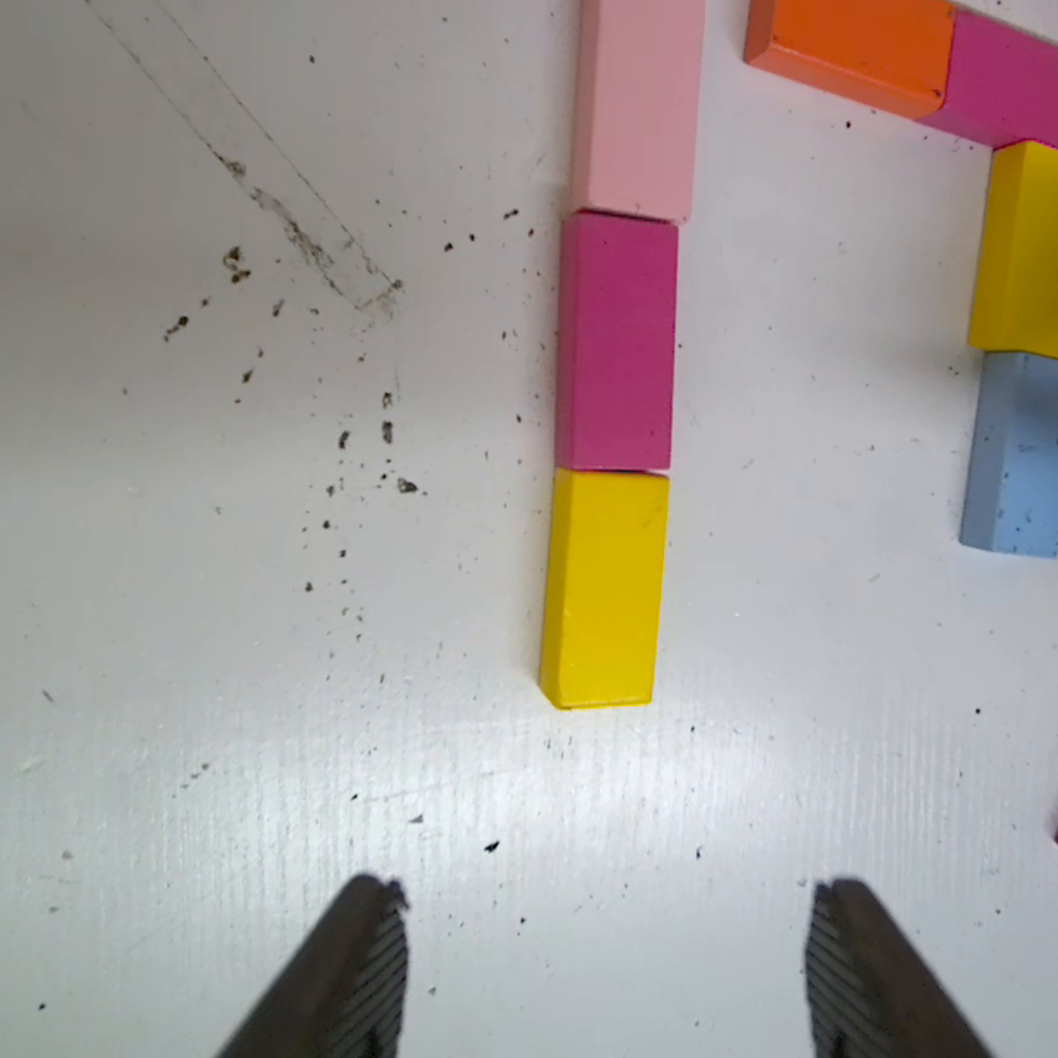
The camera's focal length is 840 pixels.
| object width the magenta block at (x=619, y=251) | 0.030 m. |
